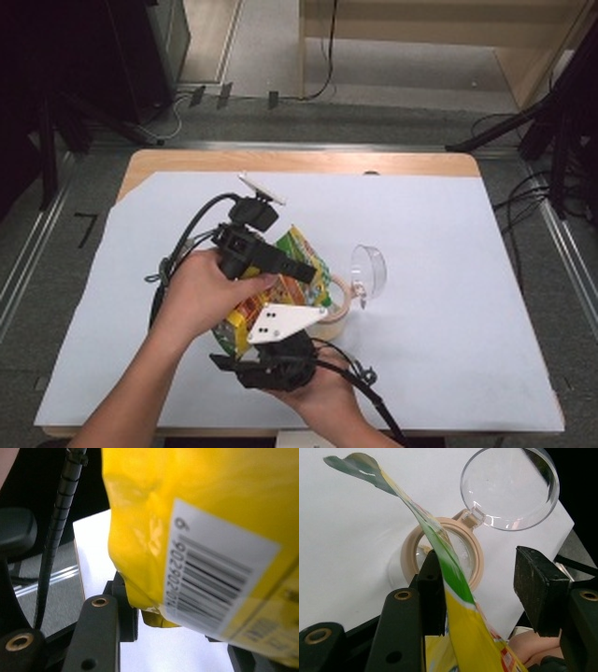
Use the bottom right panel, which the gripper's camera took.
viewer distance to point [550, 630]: 7.7 centimeters.
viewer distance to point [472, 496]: 18.1 centimeters.
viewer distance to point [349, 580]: 23.4 centimeters.
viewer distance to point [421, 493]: 29.6 centimeters.
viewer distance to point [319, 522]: 23.3 centimeters.
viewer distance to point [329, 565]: 22.9 centimeters.
